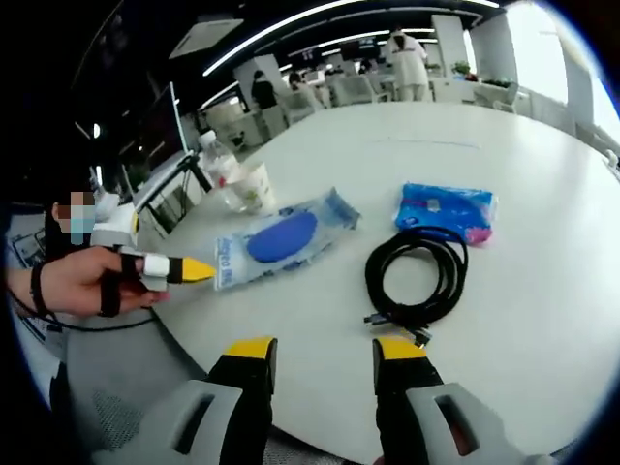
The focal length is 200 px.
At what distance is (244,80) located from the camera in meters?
3.15

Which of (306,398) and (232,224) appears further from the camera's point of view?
(232,224)

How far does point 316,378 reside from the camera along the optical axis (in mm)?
155

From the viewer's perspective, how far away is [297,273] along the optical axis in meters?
0.25

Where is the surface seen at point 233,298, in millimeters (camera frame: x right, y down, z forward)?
(-113, 76, 248)

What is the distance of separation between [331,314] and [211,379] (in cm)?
14.9

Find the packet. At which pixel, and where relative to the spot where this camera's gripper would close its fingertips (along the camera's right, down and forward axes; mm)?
(280, 240), offset (-65, -56, 158)

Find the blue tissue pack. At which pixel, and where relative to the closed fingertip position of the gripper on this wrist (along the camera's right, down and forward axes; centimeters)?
(449, 210), offset (15.9, -9.6, 10.1)

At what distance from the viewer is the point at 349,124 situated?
645 mm

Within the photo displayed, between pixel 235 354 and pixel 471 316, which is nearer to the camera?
pixel 235 354

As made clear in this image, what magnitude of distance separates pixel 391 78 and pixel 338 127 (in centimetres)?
264.2

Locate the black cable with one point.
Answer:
(418,276)

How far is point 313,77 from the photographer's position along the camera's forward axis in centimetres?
261.7

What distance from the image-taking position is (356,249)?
0.25 meters

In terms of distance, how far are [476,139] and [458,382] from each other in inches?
21.50

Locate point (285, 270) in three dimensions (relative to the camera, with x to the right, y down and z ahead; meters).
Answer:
(-0.043, 0.038, 0.257)

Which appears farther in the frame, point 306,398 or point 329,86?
point 329,86

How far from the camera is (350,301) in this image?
20.2 cm

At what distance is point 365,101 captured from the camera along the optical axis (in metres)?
2.19

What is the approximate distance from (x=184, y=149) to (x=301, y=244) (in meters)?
0.48
